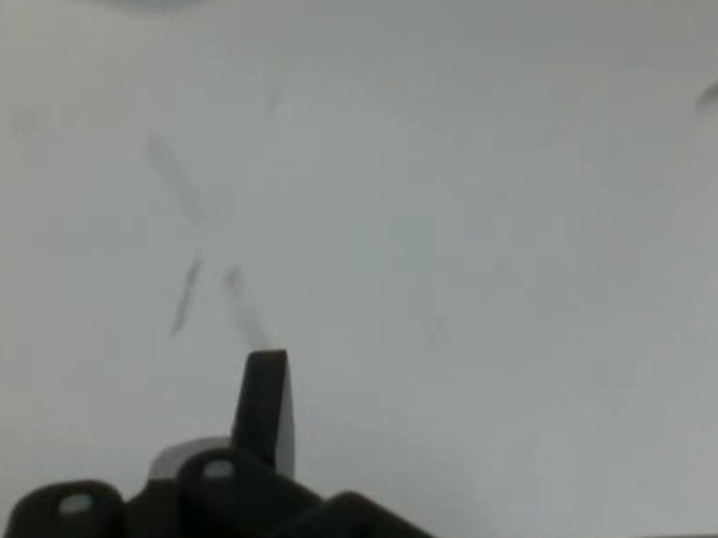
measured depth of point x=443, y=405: 384 millimeters
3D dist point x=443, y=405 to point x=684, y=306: 93 millimeters
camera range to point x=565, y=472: 372 millimeters
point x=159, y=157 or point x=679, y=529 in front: point x=679, y=529
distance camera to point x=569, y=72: 425 millimeters
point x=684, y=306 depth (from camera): 390 millimeters
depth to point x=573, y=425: 378 millimeters
